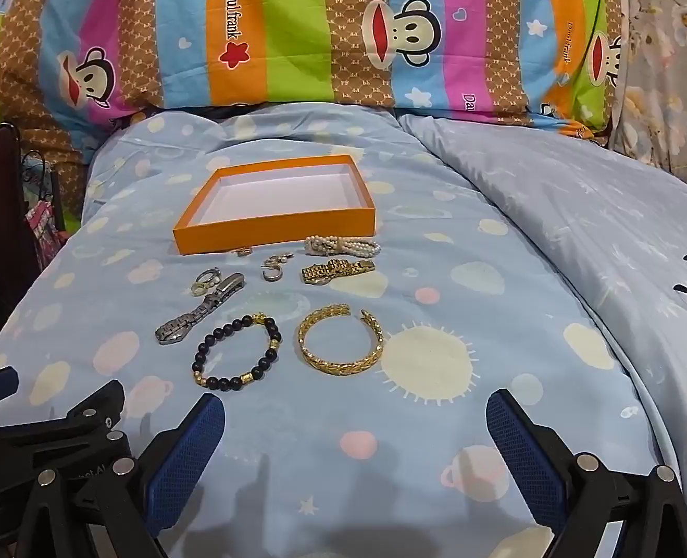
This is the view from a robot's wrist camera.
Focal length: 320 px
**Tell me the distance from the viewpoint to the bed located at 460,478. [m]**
~0.137 metres.

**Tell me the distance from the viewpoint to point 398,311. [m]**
~0.240 metres.

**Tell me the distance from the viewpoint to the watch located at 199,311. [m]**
~0.245 metres.

